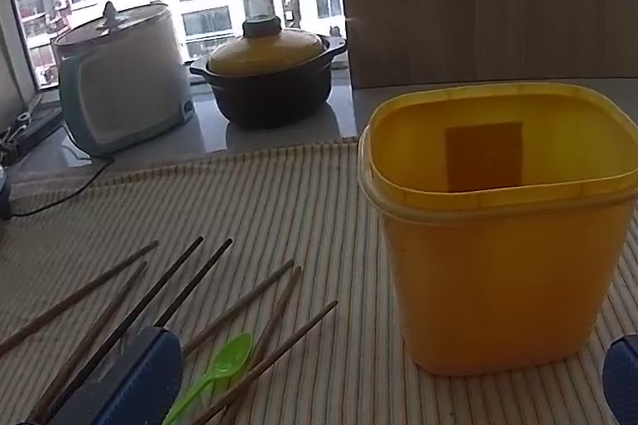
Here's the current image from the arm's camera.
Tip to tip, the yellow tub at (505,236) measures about 6.8 inches.
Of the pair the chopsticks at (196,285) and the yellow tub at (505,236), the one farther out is the chopsticks.
